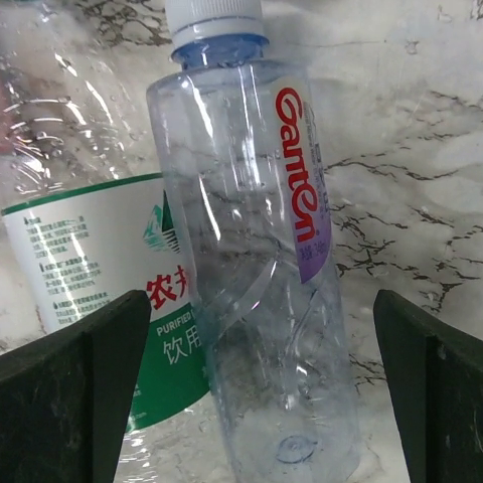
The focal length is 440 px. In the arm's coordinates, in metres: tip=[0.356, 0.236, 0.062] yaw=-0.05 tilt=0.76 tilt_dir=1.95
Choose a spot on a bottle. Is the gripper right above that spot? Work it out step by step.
Bottle: at (229, 108)
Going straight down, the gripper lands at: (262, 295)
Offset right in the picture ≈ -0.008 m
Offset up in the picture ≈ 0.063 m
Picture right, in the arm's axes = (cos(yaw), sin(yaw)) = (cos(-0.05), sin(-0.05)) = (0.999, -0.050)
Picture up, in the arm's axes = (-sin(yaw), cos(yaw)) = (0.050, 0.999)
Move = offset right × picture right + offset up × picture up = -0.008 × (0.999, -0.050) + 0.063 × (0.050, 0.999) = (-0.005, 0.063) m
Goal = tip + move = (0.356, 0.236) + (-0.005, 0.063) = (0.351, 0.299) m
Length of the move = √((-0.005)² + 0.063²) = 0.063 m
Lined up (within 0.02 m)? 0.063 ≥ 0.02, so no
